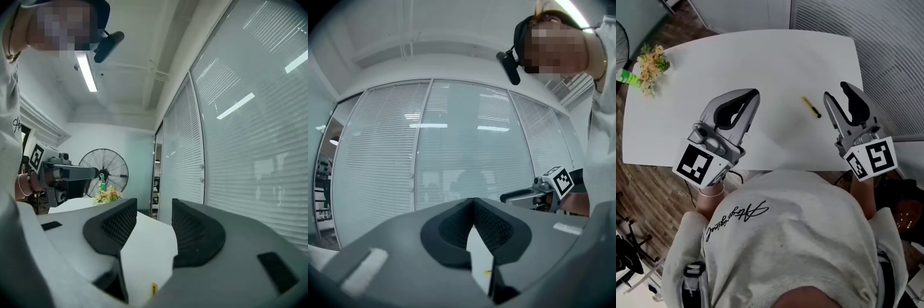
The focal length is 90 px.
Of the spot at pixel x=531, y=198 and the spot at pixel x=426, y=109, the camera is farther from the spot at pixel x=426, y=109.
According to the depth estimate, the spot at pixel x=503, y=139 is eighty-one centimetres from the camera.
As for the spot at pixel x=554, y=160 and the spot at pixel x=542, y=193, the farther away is the spot at pixel x=554, y=160.
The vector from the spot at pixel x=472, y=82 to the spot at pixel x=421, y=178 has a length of one hundred twenty-nine centimetres.
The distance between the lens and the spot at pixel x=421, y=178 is sixty-five centimetres.
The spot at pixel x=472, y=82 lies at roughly one hundred three centimetres from the camera.
